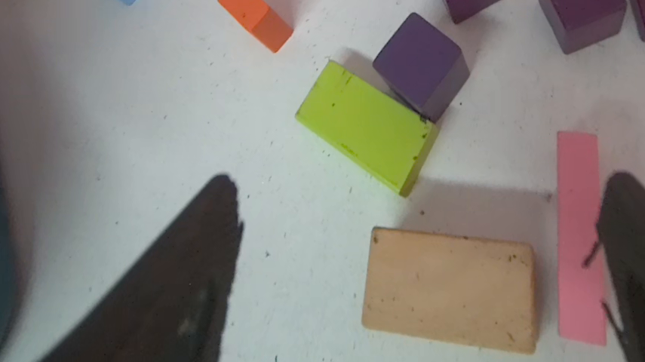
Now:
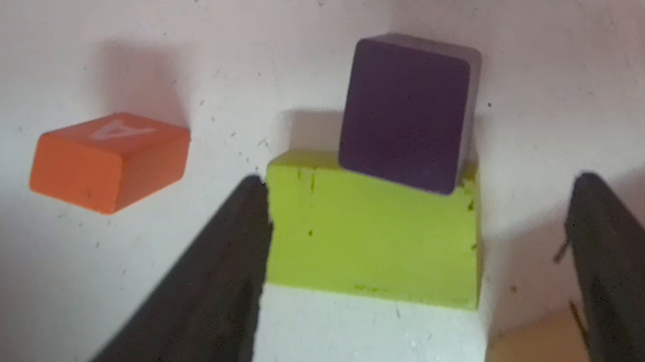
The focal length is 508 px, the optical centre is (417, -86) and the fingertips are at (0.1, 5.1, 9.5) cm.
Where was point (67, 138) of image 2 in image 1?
out of view
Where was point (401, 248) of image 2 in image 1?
[376, 137]
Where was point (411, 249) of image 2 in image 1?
[381, 139]
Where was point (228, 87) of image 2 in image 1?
[325, 19]
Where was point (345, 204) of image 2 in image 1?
[358, 100]
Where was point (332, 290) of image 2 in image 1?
[327, 141]
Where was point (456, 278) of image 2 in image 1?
[396, 168]
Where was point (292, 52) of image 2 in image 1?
[368, 20]
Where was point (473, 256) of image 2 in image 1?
[411, 163]
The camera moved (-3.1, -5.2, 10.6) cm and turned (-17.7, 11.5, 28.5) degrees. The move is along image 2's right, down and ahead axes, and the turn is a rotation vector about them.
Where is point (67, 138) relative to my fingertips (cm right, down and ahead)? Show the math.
Match in image 1: out of view, so can't triangulate
Depth ~ 14.9 cm
Right of the camera ~ -10.3 cm
Down from the camera ~ 6.1 cm
From the fingertips = (right, down, depth) - fingertips = (-10.3, 6.1, 14.9) - (0.1, 5.1, 9.5) = (-10.4, 1.0, 5.4) cm
Would the fingertips close on that exact spot? no
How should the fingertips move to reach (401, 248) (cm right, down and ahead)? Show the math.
Match in image 1: (376, 137)
Lens distortion: small
Without the rotation = (376, 137) rotated by (17.7, -11.5, -28.5) degrees = (351, -8)
Parallax in y = -8 - 248 = -256 px
Pixels from centre = -8 - (-86) = 78 px
Depth = (focal length * move down - pixels from centre * move ahead) / parallax = (508 * (-5.2) - 78 * 10.6) / (-256) = (-2641.6 - 826.8) / (-256) = -3468.4 / (-256) = 13.5 cm
Right of the camera ~ -0.4 cm
Down from the camera ~ 8.3 cm
From the fingertips = (right, down, depth) - fingertips = (-0.4, 8.3, 13.5) - (0.1, 5.1, 9.5) = (-0.5, 3.2, 4.0) cm
Would the fingertips close on that exact spot? no
